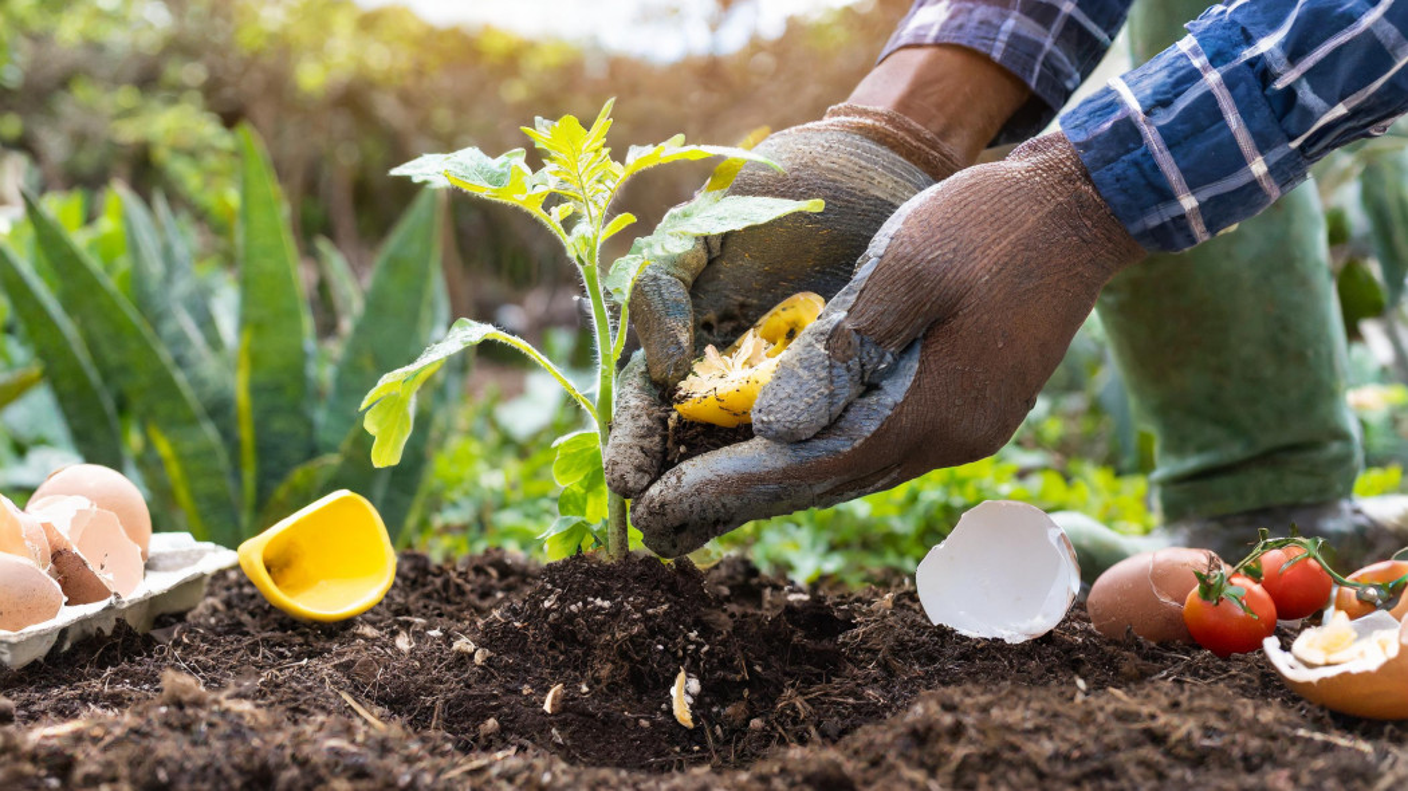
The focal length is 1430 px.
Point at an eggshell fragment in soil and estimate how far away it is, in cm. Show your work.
Location: (1001, 573)
Edge pixels: (919, 591), (1074, 558)
Size in pixels = sqrt((1074 - 919)**2 + (591 - 558)**2) = 158 px
Real size ~ 5.2 cm
Depth = focal length * real size / size in pixels = 1430 * 5.2 / 158 = 47.1 cm
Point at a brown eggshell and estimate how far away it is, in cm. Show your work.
Location: (1147, 594)
Edge pixels: (1092, 624), (1219, 558)
Size in pixels = sqrt((1219 - 1092)**2 + (624 - 558)**2) = 143 px
Real size ~ 4.7 cm
Depth = focal length * real size / size in pixels = 1430 * 4.7 / 143 = 47.0 cm
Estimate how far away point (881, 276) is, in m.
0.44
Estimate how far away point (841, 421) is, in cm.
43.9
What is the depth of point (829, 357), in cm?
43.2
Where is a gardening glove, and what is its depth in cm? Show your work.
Location: (913, 349)
Edge pixels: (660, 553), (1096, 193)
Size in pixels = sqrt((1096 - 660)**2 + (553 - 193)**2) = 565 px
Real size ~ 17.5 cm
Depth = focal length * real size / size in pixels = 1430 * 17.5 / 565 = 44.3 cm
